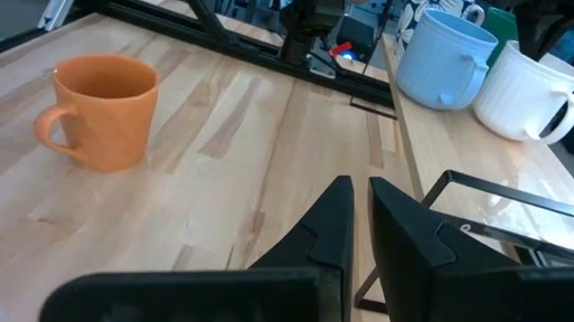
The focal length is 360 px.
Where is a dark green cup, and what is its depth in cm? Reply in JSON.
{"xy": [500, 25], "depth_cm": 47.2}
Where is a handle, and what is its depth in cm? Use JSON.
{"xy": [56, 112], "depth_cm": 30.5}
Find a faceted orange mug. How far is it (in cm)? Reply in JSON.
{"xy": [105, 82], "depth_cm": 37.6}
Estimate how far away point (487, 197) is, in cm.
30.0
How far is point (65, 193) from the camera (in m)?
0.337
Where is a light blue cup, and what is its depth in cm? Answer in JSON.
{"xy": [443, 63], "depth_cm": 36.8}
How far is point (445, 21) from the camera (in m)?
0.415
